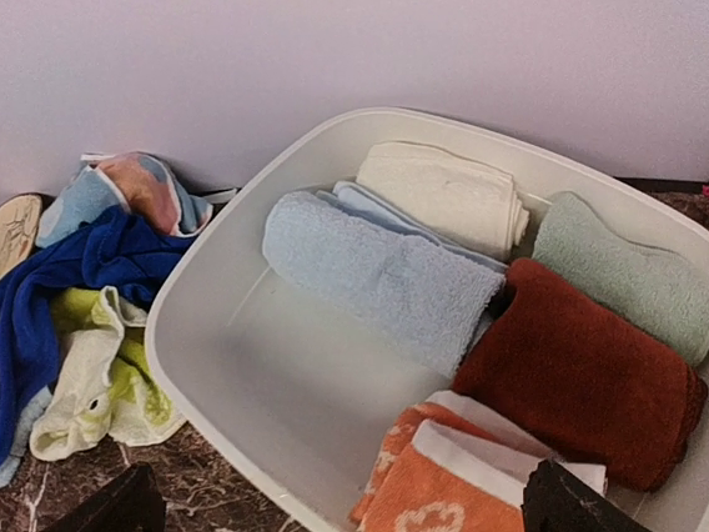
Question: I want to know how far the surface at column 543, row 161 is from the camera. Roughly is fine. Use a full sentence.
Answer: In camera coordinates, the surface at column 543, row 161 has a depth of 28 centimeters.

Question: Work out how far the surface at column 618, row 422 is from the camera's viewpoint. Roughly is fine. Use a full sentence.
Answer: The depth of the surface at column 618, row 422 is 19 centimeters.

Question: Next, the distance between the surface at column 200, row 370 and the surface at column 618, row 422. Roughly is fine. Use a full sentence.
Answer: The surface at column 200, row 370 and the surface at column 618, row 422 are 26 centimeters apart.

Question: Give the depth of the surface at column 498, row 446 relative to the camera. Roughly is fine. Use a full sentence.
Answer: The camera sees the surface at column 498, row 446 at a depth of 20 centimeters.

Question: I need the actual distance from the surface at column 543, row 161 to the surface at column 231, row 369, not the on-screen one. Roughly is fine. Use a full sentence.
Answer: The segment joining the surface at column 543, row 161 and the surface at column 231, row 369 has a length of 27 centimeters.

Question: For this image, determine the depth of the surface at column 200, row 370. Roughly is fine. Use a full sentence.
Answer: The camera sees the surface at column 200, row 370 at a depth of 27 centimeters.

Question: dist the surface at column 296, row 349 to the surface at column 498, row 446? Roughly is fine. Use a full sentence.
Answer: The straight-line distance between the surface at column 296, row 349 and the surface at column 498, row 446 is 16 centimeters.

